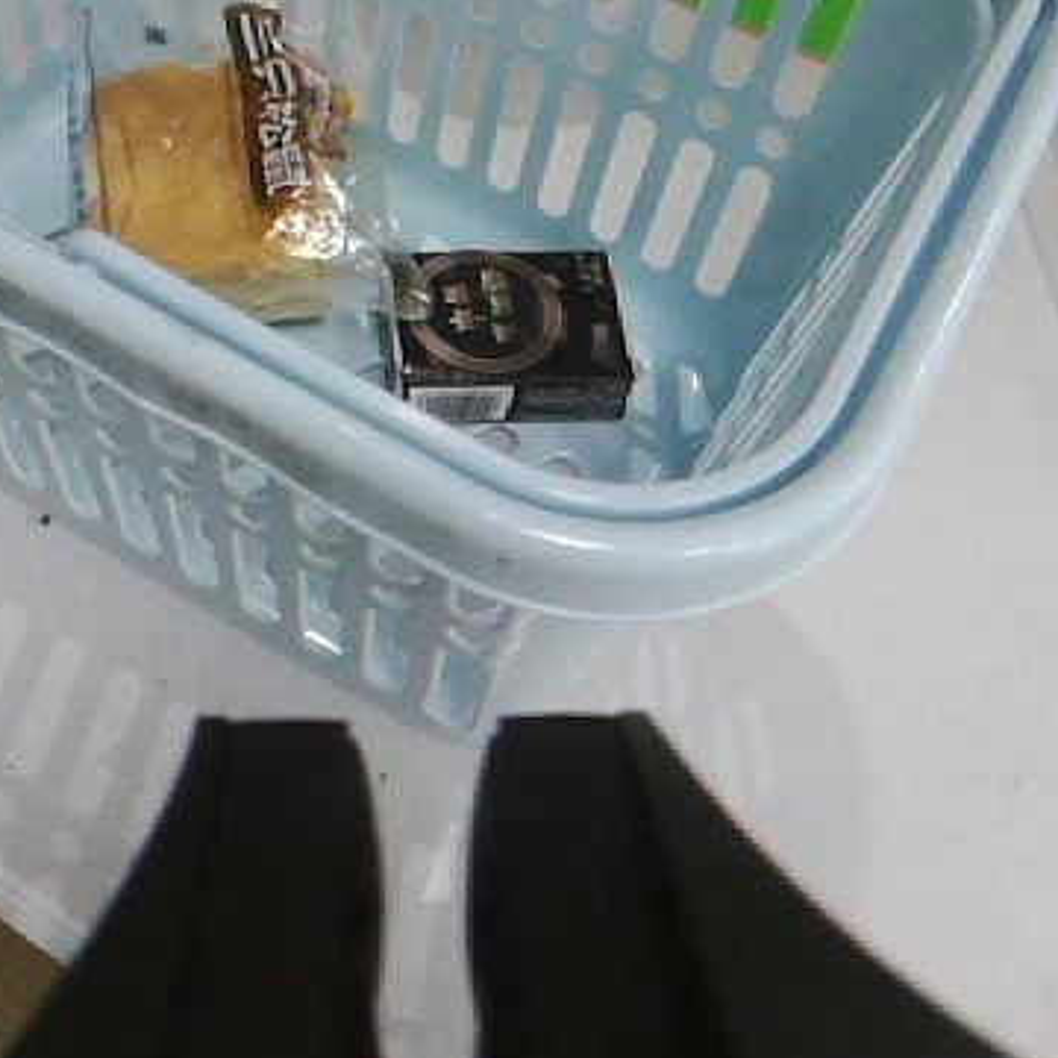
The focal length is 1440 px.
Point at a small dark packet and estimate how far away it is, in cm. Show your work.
Pixel: (515, 342)
Edges: (398, 336), (621, 336)
Apparent size = 621 - 398 = 223 px
Actual size ≈ 6.8 cm
Depth = focal length * actual size / apparent size = 1440 * 6.8 / 223 = 43.9 cm
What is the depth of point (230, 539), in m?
0.349
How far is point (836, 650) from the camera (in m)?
0.428
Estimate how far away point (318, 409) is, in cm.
23.8
